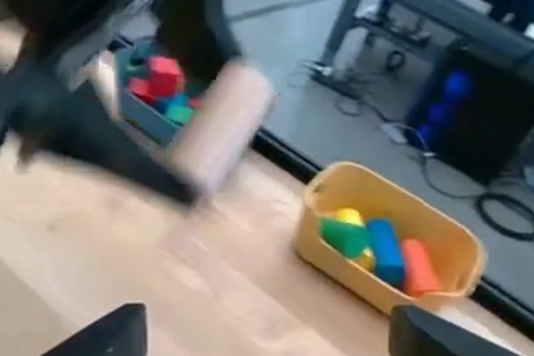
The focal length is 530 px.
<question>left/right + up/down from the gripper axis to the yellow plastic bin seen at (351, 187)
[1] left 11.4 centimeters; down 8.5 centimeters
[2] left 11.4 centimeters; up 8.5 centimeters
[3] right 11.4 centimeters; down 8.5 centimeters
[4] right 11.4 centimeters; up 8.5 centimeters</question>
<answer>3</answer>
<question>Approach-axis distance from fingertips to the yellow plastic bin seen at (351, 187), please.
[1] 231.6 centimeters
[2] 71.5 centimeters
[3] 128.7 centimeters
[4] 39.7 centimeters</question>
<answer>4</answer>
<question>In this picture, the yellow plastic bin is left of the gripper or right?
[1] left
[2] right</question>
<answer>2</answer>
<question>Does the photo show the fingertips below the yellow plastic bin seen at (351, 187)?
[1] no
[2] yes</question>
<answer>2</answer>
